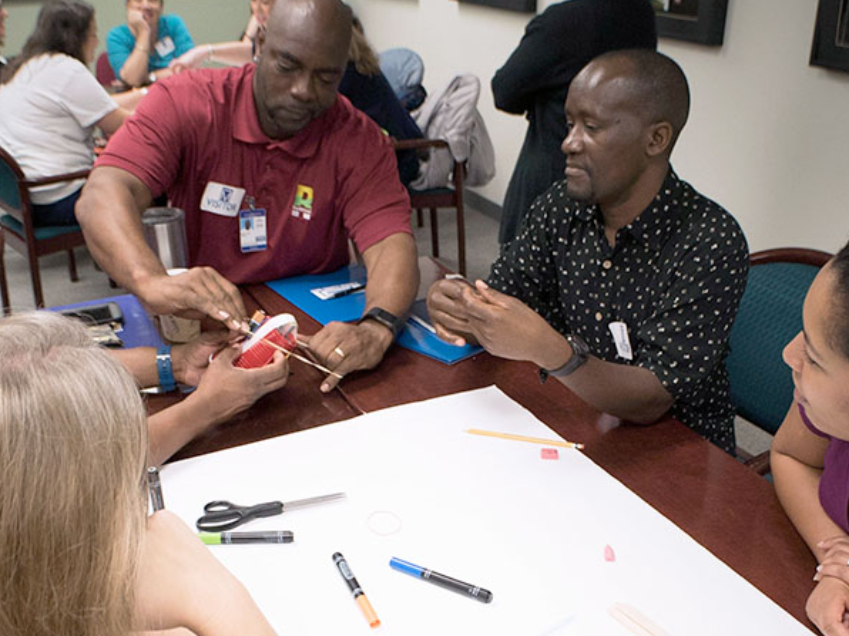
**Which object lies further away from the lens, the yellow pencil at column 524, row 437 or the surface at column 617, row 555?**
the yellow pencil at column 524, row 437

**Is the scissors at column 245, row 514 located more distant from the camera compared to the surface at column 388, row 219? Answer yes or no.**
no

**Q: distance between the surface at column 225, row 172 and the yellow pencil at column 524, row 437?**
~0.86m

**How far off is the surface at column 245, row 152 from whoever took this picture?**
~1.79m

